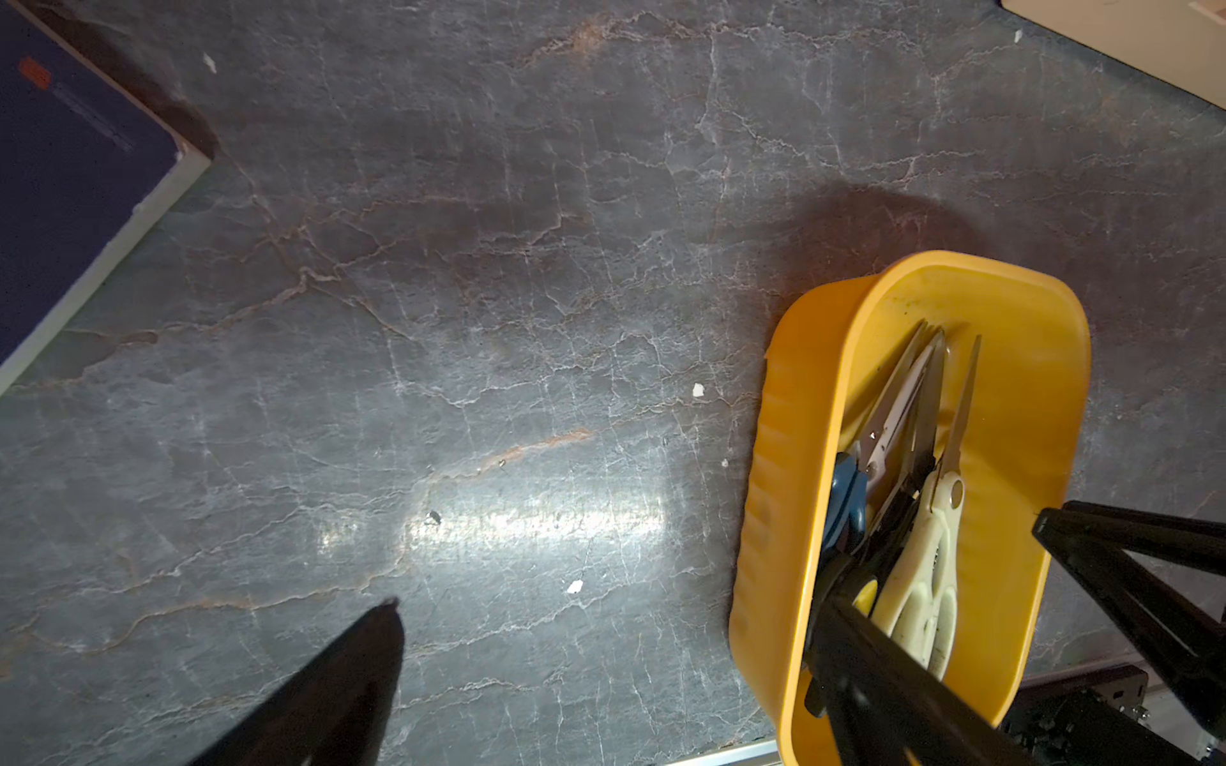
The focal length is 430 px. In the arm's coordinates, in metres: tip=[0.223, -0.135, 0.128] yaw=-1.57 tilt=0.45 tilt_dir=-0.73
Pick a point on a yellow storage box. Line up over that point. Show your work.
Yellow storage box: at (845, 330)
Where the gripper would land: (533, 457)
Offset right in the image ≈ 0.119 m
Offset up in the image ≈ 0.057 m
Image right, in the arm's axes = (cos(yaw), sin(yaw)) = (cos(-1.57), sin(-1.57)) = (0.001, -1.000)
Image up, in the arm's axes = (-sin(yaw), cos(yaw)) = (1.000, 0.001)
Move = offset right × image right + offset up × image up = 0.119 × (0.001, -1.000) + 0.057 × (1.000, 0.001) = (0.057, -0.119) m
Goal = tip + move = (0.223, -0.135) + (0.057, -0.119) = (0.280, -0.254) m
Distance to move = √(0.057² + (-0.119)²) = 0.132 m
Lined up to begin with (within 0.02 m)? 0.132 ≥ 0.02, so no
